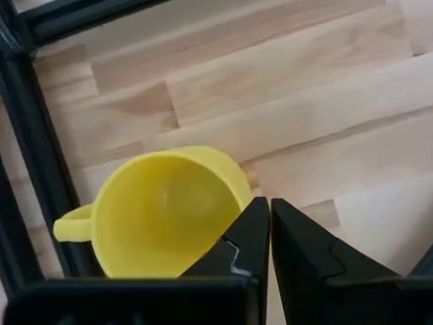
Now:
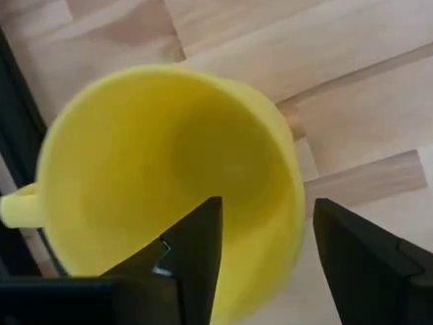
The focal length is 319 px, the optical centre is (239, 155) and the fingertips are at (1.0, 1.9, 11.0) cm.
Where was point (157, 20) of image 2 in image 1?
[160, 99]
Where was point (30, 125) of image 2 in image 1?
[57, 166]
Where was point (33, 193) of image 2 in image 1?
[80, 219]
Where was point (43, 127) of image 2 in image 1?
[65, 167]
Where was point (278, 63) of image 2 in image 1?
[244, 135]
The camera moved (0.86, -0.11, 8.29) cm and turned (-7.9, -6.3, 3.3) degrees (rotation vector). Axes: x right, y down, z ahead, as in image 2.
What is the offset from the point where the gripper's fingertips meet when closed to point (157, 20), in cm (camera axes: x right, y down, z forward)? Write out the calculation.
In image 1: (160, 99)
Lens distortion: small
With the camera's turn undone = (160, 99) rotated by (7.9, 6.3, -3.3) degrees = (190, 58)
Parallax in y = 58 - 20 = 38 px
Pixels from centre = 58 - 155 = -97 px
Depth = (focal length · move down - pixels from centre · move ahead) / parallax = (319 · (-0.11) - (-97) · 8.29) / 38 = (-35.09 - (-804.13)) / 38 = 769.04 / 38 = 20.2 cm
Right of the camera ≈ -5.3 cm
Down from the camera ≈ -8.7 cm
From the fingertips = (right, down, depth) - fingertips = (-5.3, -8.7, 20.2) - (1.0, 1.9, 11.0) = (-6.3, -10.6, 9.2) cm
Between the fingers? no
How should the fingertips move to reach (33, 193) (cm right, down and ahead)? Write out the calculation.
In image 1: (80, 219)
Lens distortion: small
With the camera's turn undone = (80, 219) rotated by (7.9, 6.3, -3.3) degrees = (127, 180)
Parallax in x = 127 - 33 = 94 px
Pixels from centre = 127 - 239 = -112 px
Depth = (focal length · move right - pixels from centre · move ahead) / parallax = (319 · 0.86 - (-112) · 8.29) / 94 = (274.34 - (-928.48)) / 94 = 1202.82 / 94 = 12.8 cm
Right of the camera = (x - centre x) · depth / focal length = (33 - 239) · 12.8 / 319 = -8.3 cm
Down from the camera = (y - centre y) · depth / focal length = (193 - 155) · 12.8 / 319 = 1.5 cm
From the fingertips = (right, down, depth) - fingertips = (-8.3, 1.5, 12.8) - (1.0, 1.9, 11.0) = (-9.3, -0.4, 1.8) cm
Between the fingers? no
